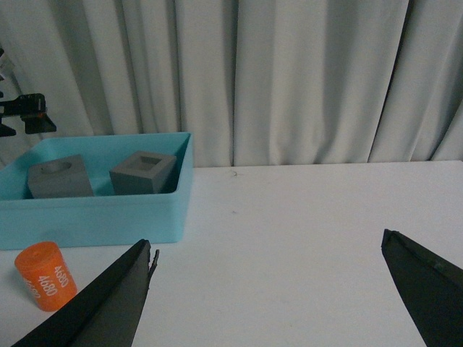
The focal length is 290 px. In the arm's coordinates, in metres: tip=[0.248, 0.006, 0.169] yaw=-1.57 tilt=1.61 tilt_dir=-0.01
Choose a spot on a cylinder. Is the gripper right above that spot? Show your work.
Cylinder: pixel (45, 274)
Going straight down, the gripper lands: below the image
Error right in the image: about -0.235 m
Error up in the image: about 0.167 m
Image right, in the arm's axes = (cos(yaw), sin(yaw)) = (cos(-1.57), sin(-1.57)) = (0.001, -1.000)
Image up, in the arm's axes = (-sin(yaw), cos(yaw)) = (1.000, 0.001)
Move = error right * image right + error up * image up = -0.235 * (0.001, -1.000) + 0.167 * (1.000, 0.001) = (0.167, 0.235) m
Goal = tip + move = (0.248, 0.006) + (0.167, 0.235) = (0.415, 0.241) m
Distance to move = sqrt(0.167^2 + 0.235^2) = 0.288 m
Lined up (within 0.02 m)? 0.288 >= 0.02, so no
